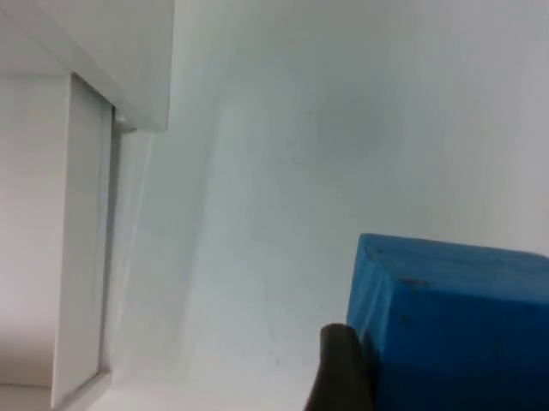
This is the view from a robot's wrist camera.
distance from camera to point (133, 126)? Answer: Around 329mm.
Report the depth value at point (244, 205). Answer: Around 329mm.
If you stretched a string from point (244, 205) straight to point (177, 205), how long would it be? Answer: Around 43mm.
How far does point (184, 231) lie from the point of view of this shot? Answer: Around 330mm.
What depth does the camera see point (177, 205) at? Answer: Around 332mm.
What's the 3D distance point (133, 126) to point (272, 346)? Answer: Around 162mm.
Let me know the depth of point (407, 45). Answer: Around 331mm.
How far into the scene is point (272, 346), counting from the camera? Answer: Around 322mm.
